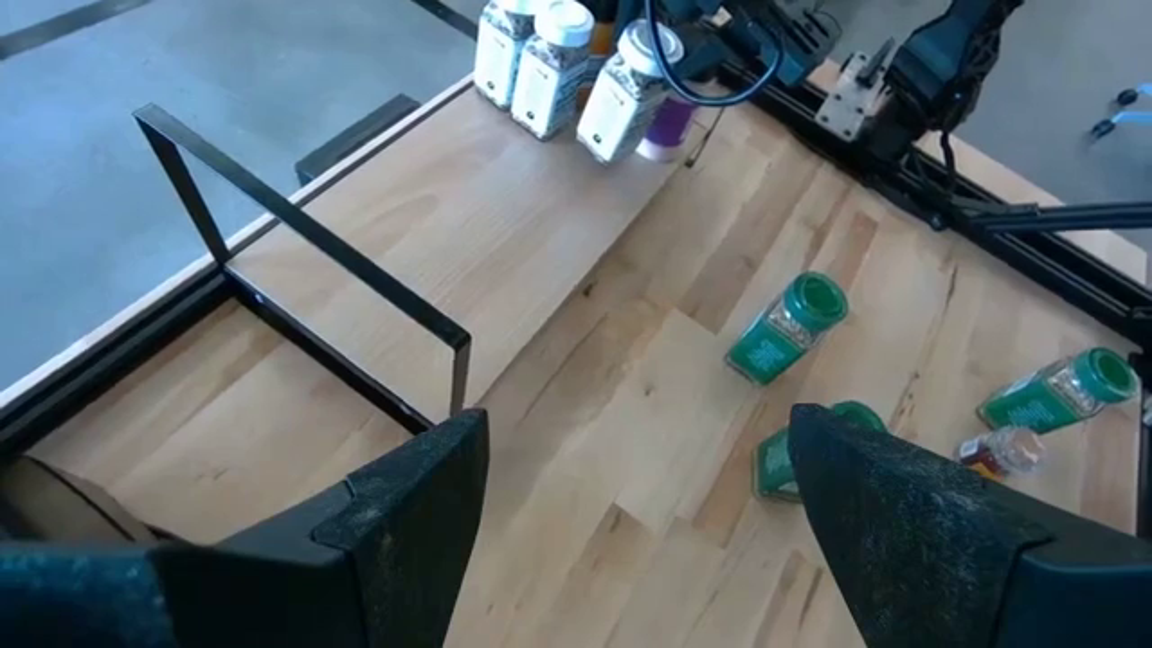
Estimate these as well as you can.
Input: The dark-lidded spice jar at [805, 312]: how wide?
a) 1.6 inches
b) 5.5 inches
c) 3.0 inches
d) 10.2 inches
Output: a
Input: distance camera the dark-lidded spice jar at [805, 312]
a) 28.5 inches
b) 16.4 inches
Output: b
